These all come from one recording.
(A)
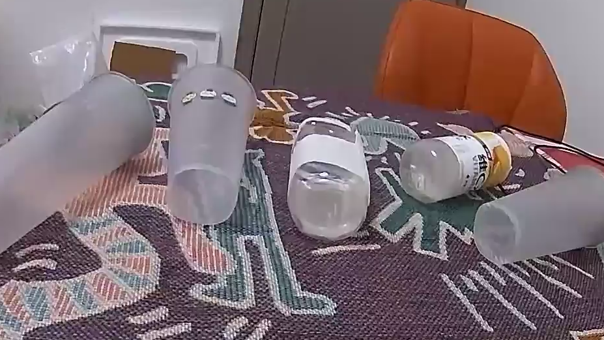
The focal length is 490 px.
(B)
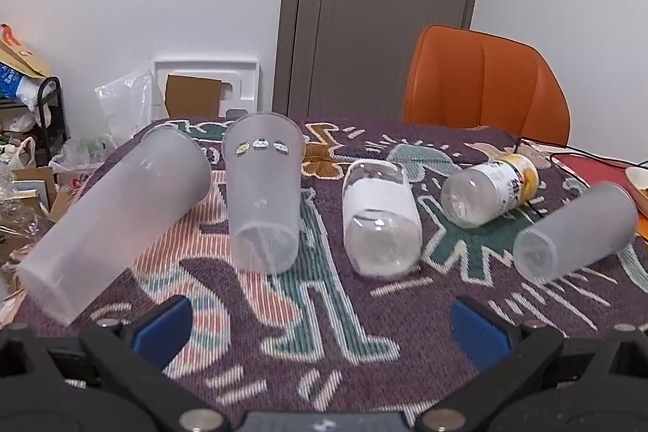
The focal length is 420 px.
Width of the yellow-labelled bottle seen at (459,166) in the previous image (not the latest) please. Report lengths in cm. 6.0 cm
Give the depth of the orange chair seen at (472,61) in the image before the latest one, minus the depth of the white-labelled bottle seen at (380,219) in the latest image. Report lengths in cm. 64.1 cm
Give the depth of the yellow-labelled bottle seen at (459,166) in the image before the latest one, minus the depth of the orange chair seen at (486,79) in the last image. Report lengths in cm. -49.7 cm
